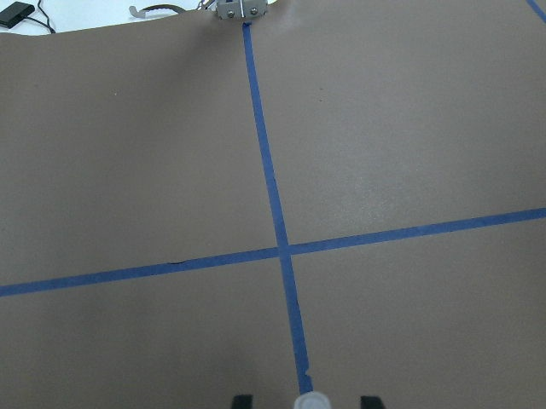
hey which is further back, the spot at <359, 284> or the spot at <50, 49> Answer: Probably the spot at <50, 49>.
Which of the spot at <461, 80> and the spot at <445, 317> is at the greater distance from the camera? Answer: Probably the spot at <461, 80>.
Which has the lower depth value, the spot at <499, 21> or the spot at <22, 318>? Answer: The spot at <22, 318> is in front.
